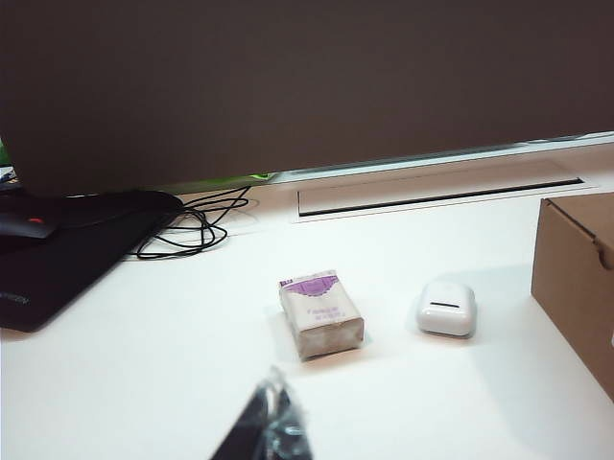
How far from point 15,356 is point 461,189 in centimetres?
54.2

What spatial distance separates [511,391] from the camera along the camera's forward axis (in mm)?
296

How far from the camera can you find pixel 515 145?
70.2cm

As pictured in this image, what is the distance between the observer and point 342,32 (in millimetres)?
594

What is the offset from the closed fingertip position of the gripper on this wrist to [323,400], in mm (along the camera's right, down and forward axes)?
(15, 82, 215)

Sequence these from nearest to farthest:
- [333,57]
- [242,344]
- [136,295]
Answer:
1. [242,344]
2. [136,295]
3. [333,57]

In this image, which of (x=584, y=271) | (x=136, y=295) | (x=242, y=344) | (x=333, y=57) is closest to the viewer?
(x=584, y=271)

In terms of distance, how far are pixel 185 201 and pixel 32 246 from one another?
21.3 cm

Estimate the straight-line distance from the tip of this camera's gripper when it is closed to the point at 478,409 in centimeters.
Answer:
23.8

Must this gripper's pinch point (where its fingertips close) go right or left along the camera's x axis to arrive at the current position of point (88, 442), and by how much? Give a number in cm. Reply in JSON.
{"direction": "left", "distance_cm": 14.8}

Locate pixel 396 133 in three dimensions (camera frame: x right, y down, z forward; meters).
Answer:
(0.124, -0.148, 0.661)

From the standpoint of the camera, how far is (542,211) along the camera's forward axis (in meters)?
0.343

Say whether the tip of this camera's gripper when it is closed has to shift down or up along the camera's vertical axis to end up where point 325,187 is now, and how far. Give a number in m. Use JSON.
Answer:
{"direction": "up", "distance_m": 0.106}

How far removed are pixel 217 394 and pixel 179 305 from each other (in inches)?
5.31

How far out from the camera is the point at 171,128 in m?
0.655

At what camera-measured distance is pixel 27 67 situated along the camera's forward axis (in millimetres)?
613

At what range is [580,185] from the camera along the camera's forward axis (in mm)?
558

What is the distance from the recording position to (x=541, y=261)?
0.356 metres

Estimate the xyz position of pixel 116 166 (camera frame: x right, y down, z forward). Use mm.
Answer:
(-310, -102, 683)

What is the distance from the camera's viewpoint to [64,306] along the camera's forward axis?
450 millimetres

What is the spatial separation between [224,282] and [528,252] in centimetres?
31.3

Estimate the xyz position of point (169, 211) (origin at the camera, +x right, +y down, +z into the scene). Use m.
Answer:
(-0.207, -0.028, 0.620)

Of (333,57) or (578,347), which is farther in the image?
(333,57)

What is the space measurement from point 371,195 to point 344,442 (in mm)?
389

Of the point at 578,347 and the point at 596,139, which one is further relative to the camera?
the point at 596,139

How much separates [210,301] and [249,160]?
0.302 meters
